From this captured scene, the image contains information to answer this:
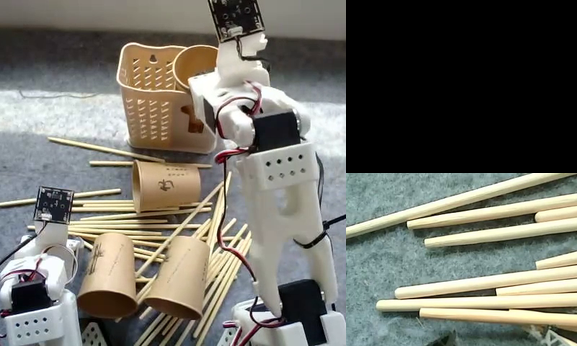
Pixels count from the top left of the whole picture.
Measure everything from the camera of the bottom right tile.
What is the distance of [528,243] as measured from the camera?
5.64 inches

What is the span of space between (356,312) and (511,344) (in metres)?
0.079

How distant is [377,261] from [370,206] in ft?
0.099

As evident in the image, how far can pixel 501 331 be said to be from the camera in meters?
0.137

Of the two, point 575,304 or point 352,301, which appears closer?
point 575,304

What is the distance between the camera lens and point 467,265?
14.8cm

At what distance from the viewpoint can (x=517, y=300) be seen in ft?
0.436

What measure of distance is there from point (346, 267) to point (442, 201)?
0.198ft

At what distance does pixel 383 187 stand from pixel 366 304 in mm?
61

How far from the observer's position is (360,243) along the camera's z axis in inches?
6.51

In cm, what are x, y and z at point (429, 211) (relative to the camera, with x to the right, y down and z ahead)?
(-1.5, -2.3, 15.6)

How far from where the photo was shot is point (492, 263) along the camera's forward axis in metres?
0.145

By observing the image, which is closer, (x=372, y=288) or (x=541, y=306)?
(x=541, y=306)

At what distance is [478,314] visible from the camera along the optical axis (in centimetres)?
13.1

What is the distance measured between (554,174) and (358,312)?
0.372ft

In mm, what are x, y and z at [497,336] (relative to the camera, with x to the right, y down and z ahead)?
(16, 34, 137)

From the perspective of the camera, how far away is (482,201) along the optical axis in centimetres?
15.3

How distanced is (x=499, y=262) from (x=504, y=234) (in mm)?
13

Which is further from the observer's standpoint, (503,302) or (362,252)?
(362,252)

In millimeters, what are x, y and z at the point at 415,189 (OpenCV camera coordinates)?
(-23, -35, 165)

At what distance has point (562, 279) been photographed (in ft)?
0.436
